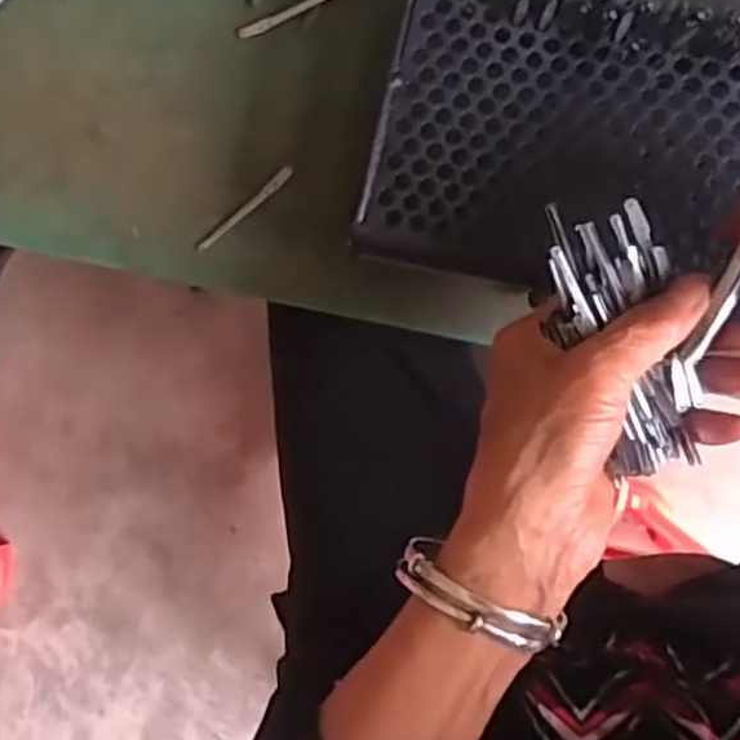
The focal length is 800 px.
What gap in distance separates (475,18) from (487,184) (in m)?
0.080

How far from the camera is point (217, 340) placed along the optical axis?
40.94 inches

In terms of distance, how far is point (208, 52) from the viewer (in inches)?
17.36

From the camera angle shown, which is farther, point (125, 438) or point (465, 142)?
point (125, 438)

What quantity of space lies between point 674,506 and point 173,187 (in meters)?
0.798

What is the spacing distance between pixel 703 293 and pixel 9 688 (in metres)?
1.051

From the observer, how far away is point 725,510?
39.17 inches

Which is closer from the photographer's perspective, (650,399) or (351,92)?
(650,399)

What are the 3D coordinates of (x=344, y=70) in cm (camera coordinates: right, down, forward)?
(-1.5, -17.0, 43.8)

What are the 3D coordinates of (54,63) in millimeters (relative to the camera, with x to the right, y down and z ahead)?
(-182, -177, 438)

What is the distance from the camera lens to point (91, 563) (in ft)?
3.399

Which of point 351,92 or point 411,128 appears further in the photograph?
point 351,92

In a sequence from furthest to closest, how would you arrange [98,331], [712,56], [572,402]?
[98,331], [712,56], [572,402]

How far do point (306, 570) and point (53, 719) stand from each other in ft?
2.433

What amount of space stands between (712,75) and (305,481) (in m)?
0.310

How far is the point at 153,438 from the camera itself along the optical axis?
1052 millimetres

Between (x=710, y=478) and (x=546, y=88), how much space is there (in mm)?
758

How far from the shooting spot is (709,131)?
1.175 feet

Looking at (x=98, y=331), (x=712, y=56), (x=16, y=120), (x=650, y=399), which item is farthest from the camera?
(x=98, y=331)

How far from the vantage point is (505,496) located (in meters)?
0.287

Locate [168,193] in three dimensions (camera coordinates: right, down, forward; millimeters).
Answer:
(-115, -101, 443)

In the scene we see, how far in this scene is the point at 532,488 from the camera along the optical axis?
28.5 cm

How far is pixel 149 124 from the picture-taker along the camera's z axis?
443 millimetres
